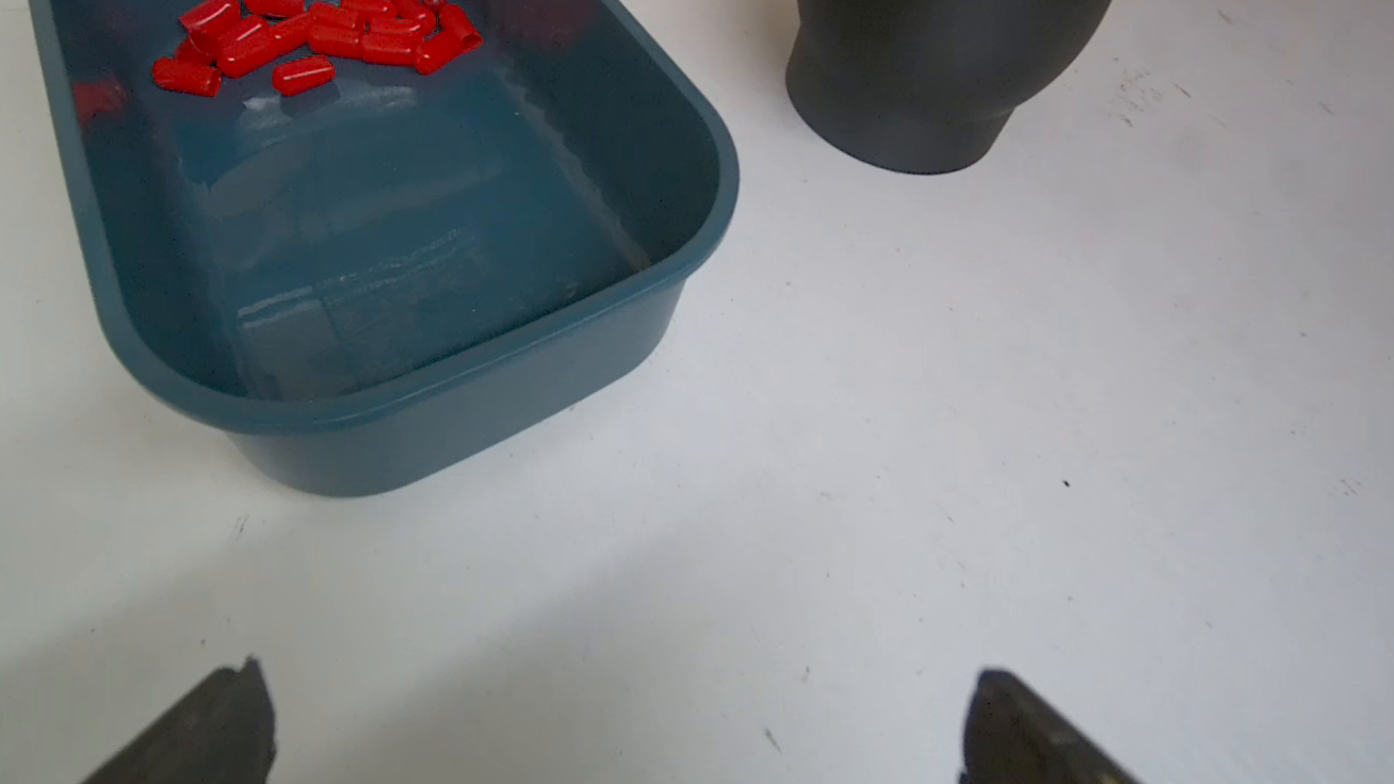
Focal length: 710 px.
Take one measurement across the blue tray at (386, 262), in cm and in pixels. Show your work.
Real size: about 16.5 cm
Opposite edges: (76, 220), (688, 81)
Apparent size = sqrt((688 - 76)^2 + (220 - 81)^2) = 628 px
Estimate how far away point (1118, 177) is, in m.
0.318
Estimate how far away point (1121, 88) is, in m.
0.360
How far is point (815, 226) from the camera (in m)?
0.283
